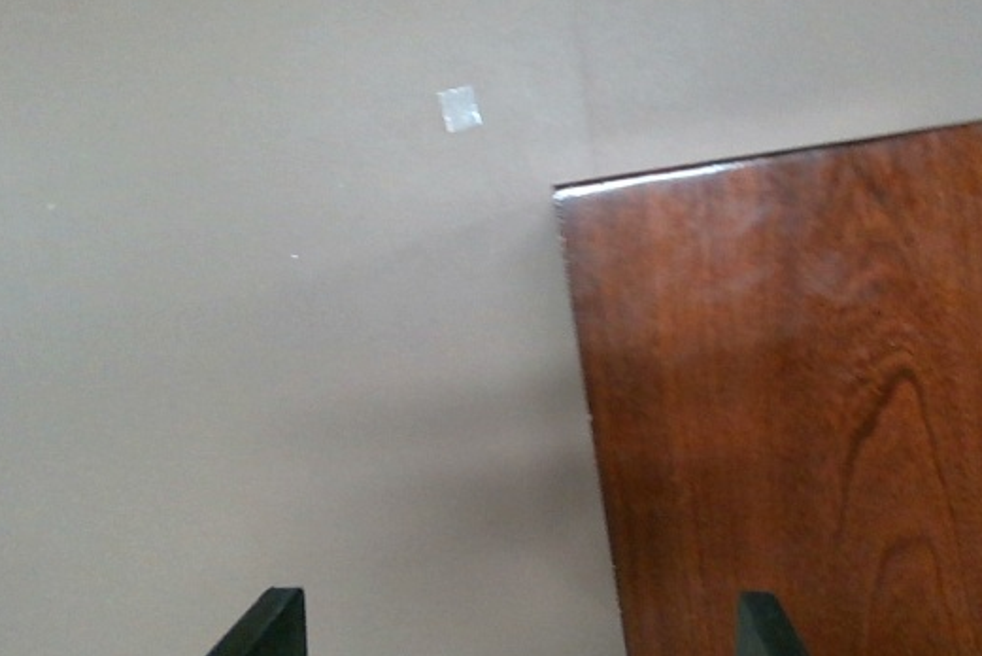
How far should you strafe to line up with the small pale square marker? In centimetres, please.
left by 7.1
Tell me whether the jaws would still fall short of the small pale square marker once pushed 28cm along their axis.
Yes.
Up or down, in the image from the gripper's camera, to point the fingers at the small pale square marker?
up
